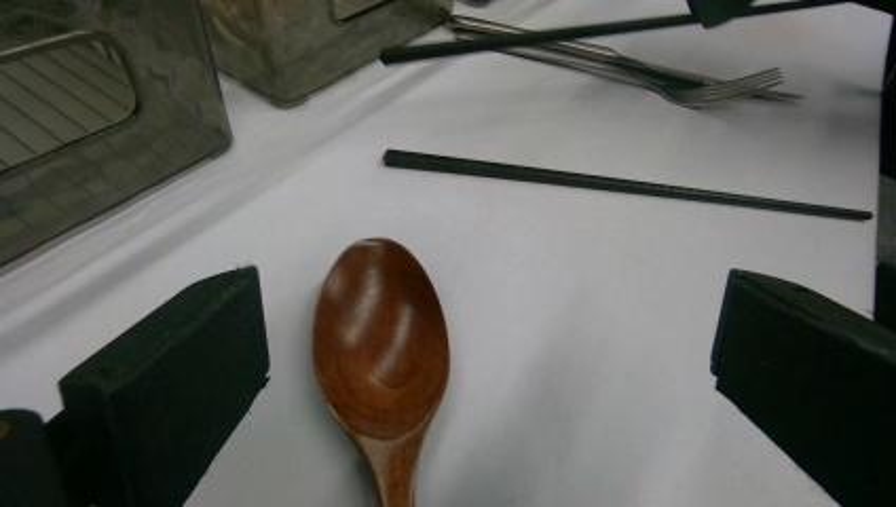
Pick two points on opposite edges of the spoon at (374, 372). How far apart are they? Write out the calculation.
True size ≈ 4.0 cm
Edge pixels: (315, 372), (449, 372)
Size in pixels = 449 - 315 = 134 px
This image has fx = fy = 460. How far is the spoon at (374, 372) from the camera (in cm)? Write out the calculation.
Depth = focal length * true size / size in pixels = 460 * 4.0 / 134 = 13.7 cm
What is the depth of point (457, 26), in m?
0.293
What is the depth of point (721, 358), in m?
0.078
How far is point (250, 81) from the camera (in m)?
0.227
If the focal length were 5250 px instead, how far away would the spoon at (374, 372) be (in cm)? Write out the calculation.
Depth = focal length * true size / size in pixels = 5250 * 4.0 / 134 = 156.7 cm
